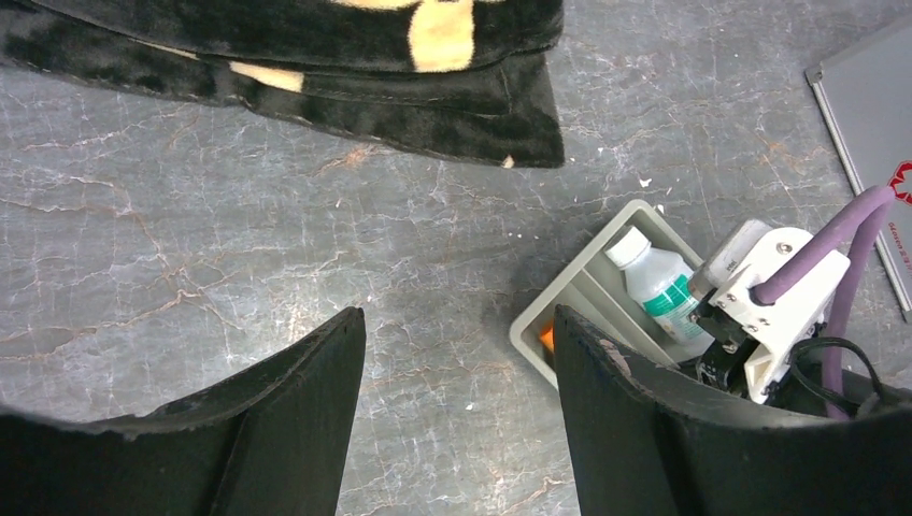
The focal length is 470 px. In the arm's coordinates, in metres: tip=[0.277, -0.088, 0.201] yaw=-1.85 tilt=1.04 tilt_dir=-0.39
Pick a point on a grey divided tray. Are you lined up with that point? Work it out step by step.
Grey divided tray: at (587, 285)
Where the gripper would land if lowered straight down: (411, 322)
Gap right in the image ≈ 0.129 m
Gap up in the image ≈ 0.028 m
Image right, in the arm's axes = (cos(yaw), sin(yaw)) = (cos(-1.85), sin(-1.85)) = (-0.276, -0.961)
Image up, in the arm's axes = (-sin(yaw), cos(yaw)) = (0.961, -0.276)
Move = gap right × image right + gap up × image up = 0.129 × (-0.276, -0.961) + 0.028 × (0.961, -0.276) = (-0.009, -0.132) m
Target = tip + move = (0.277, -0.088) + (-0.009, -0.132) = (0.268, -0.220) m
Length of the move = √((-0.009)² + (-0.132)²) = 0.132 m
Lined up (within 0.02 m)? 0.132 ≥ 0.02, so no
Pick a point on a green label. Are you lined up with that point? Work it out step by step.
Green label: at (672, 298)
Where the gripper would land if lowered straight down: (411, 322)
Gap right in the image ≈ 0.180 m
Gap up in the image ≈ 0.016 m
Image right, in the arm's axes = (cos(yaw), sin(yaw)) = (cos(-1.85), sin(-1.85)) = (-0.276, -0.961)
Image up, in the arm's axes = (-sin(yaw), cos(yaw)) = (0.961, -0.276)
Move = gap right × image right + gap up × image up = 0.180 × (-0.276, -0.961) + 0.016 × (0.961, -0.276) = (-0.034, -0.177) m
Target = tip + move = (0.277, -0.088) + (-0.034, -0.177) = (0.243, -0.265) m
Length of the move = √((-0.034)² + (-0.177)²) = 0.180 m
Lined up (within 0.02 m)? 0.180 ≥ 0.02, so no
